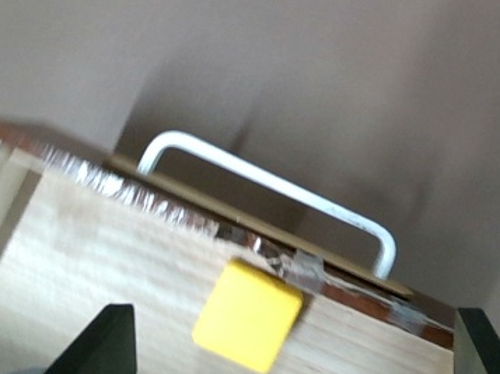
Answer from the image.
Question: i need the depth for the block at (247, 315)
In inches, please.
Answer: 12.5 inches.

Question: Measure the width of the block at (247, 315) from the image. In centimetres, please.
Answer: 5.2 centimetres.

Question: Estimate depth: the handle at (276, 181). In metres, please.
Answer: 0.347 metres.

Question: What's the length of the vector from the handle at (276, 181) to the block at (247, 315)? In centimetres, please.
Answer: 8.2 centimetres.

